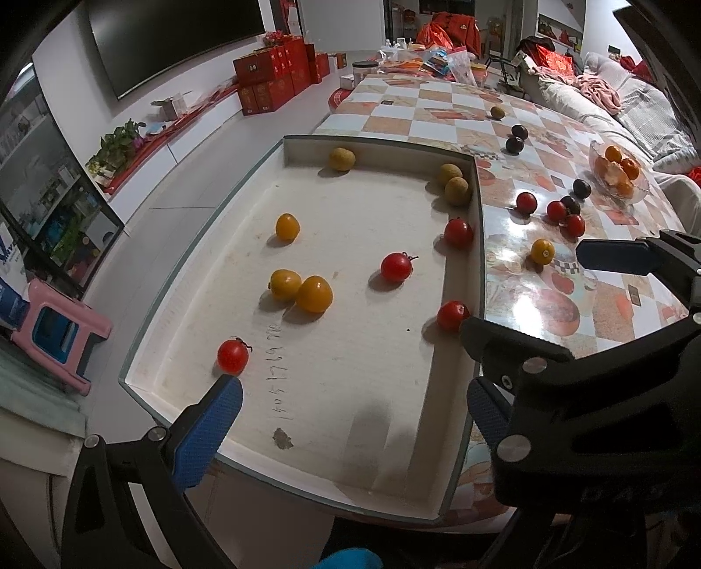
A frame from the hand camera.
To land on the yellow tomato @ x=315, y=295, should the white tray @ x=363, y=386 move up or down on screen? up
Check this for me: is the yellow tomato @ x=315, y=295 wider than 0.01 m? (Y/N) Y
